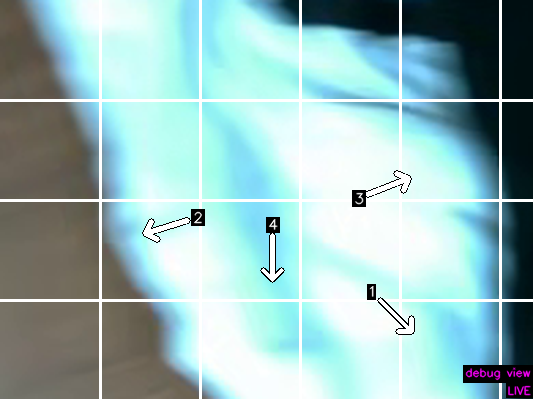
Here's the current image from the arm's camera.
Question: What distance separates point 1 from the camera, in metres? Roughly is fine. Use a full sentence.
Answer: The estimated depth of point 1 from the camera is 0.27 m.

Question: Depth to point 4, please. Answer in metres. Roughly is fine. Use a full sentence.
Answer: From where the picture was taken, point 4 is about 0.27 m away.

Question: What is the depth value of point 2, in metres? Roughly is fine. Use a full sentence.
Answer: The distance between the lens and point 2 is 0.28 m.

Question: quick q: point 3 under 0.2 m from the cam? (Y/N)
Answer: N.

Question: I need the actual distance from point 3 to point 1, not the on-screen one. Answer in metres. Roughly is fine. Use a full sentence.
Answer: In the real scene, point 3 and point 1 are separated by 0.05 m, point to point.

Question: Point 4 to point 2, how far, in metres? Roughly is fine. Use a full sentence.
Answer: From point 4 to point 2 it is 0.04 m.

